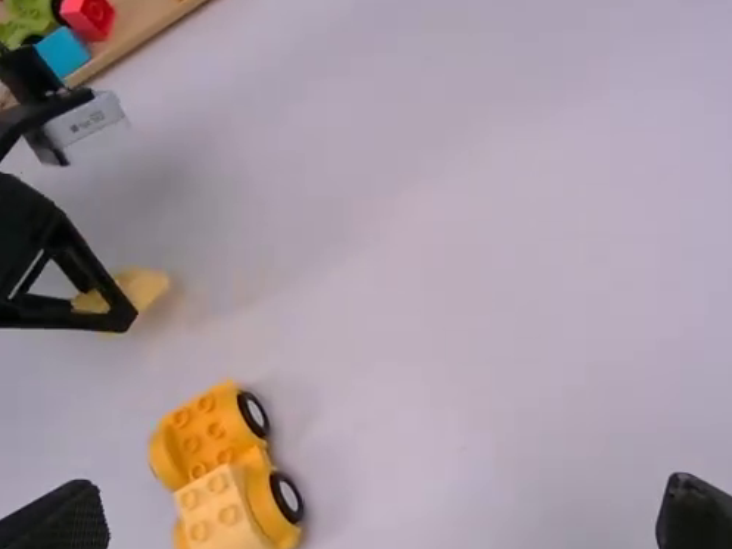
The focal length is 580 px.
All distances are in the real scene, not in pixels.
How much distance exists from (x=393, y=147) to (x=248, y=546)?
0.24 metres

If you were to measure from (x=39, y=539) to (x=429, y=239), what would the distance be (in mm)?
279

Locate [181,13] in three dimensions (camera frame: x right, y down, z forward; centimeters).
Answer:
(-14.5, -20.5, 46.3)

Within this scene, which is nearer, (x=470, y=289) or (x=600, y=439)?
(x=600, y=439)

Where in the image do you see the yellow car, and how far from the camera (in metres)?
(230, 490), 0.271 metres

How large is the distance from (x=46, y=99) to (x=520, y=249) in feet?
0.85

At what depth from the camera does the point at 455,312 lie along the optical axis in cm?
31.6

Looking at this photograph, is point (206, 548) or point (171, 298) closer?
point (206, 548)

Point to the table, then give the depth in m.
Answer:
(492, 277), 0.318 m

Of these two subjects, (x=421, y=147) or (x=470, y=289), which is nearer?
(x=470, y=289)

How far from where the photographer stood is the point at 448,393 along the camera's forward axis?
300mm

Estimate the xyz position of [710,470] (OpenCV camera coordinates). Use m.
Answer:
(0.157, 0.089, 0.255)

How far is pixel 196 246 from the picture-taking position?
1.252 ft

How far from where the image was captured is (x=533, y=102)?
1.163ft

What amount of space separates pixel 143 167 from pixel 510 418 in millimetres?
308

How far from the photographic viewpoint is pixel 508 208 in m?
0.33

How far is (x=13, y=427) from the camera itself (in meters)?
0.37

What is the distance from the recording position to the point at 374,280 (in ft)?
1.11

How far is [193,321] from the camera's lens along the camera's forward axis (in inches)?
14.17
